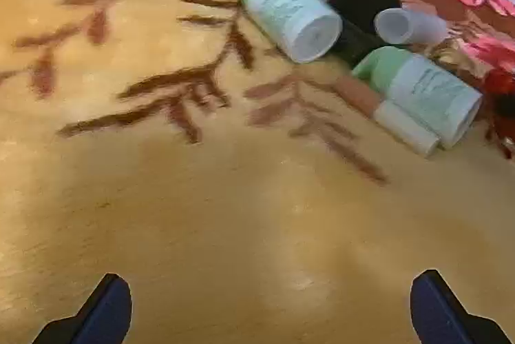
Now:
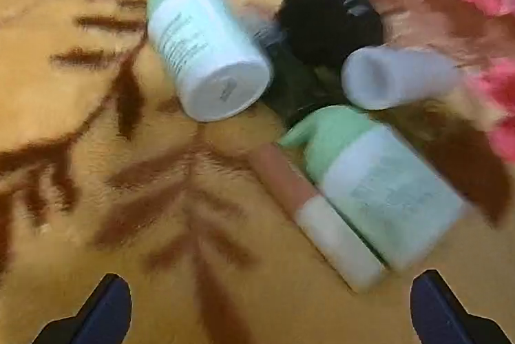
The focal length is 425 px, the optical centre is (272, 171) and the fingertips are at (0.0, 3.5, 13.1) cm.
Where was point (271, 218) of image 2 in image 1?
[358, 117]
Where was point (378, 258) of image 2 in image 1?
[433, 133]
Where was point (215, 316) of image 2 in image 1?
[350, 157]
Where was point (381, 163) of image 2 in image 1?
[425, 73]
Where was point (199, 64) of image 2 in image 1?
[300, 18]
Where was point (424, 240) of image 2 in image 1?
[461, 116]
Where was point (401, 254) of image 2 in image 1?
[447, 127]
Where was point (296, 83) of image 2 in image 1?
[353, 36]
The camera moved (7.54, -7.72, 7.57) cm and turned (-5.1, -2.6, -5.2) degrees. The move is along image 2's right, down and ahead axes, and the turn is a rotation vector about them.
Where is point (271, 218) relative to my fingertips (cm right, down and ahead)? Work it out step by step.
Match in image 1: (358, 117)
Lens distortion: small
Without the rotation = (358, 117) rotated by (5.1, 2.6, 5.2) degrees = (386, 86)
Shift in y = 86 − 218 = -132 px
Pixels from centre = 86 − 171 = -85 px
Depth = (focal length × move down − pixels from centre × move ahead) ÷ shift = (425 × (-7.72) − (-85) × 7.57) ÷ (-132) = (-3281 − (-643.45)) ÷ (-132) = -2637.55 ÷ (-132) = 20.0 cm
Right of the camera = (x − centre x) × depth ÷ focal length = (271 − 272) × 20.0 ÷ 425 = 0.0 cm
Down from the camera = (y − centre y) × depth ÷ focal length = (218 − 171) × 20.0 ÷ 425 = 2.2 cm
From the fingertips = (right, down, depth) − fingertips = (0.0, 2.2, 20.0) − (0.0, 3.5, 13.1) = (0.0, -1.3, 6.9) cm
Would the fingertips close on that exact spot? no
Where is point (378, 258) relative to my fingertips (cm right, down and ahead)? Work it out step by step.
Match in image 1: (433, 133)
Lens distortion: small
Without the rotation = (433, 133) rotated by (5.1, 2.6, 5.2) degrees = (462, 110)
Shift in y = 110 − 258 = -148 px
Pixels from centre = 110 − 171 = -61 px
Depth = (focal length × move down − pixels from centre × move ahead) ÷ shift = (425 × (-7.72) − (-61) × 7.57) ÷ (-148) = (-3281 − (-461.77)) ÷ (-148) = -2819.23 ÷ (-148) = 19.0 cm
Right of the camera ≈ 4.9 cm
Down from the camera ≈ 4.1 cm
From the fingertips = (right, down, depth) − fingertips = (4.9, 4.1, 19.0) − (0.0, 3.5, 13.1) = (4.9, 0.6, 5.9) cm
Would the fingertips close on that exact spot? no
